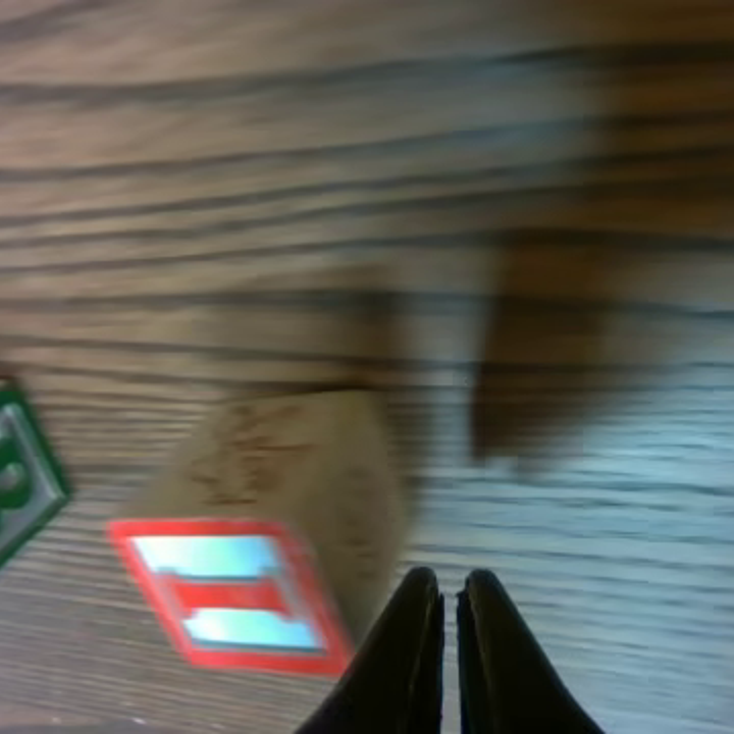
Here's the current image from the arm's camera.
- What would you say the width of the whitish block at 255,537 is? Answer in centimeters. Digits only.
= 4
- The whitish block at 255,537 is how far from the camera? Answer in centimeters. Digits only.
= 8
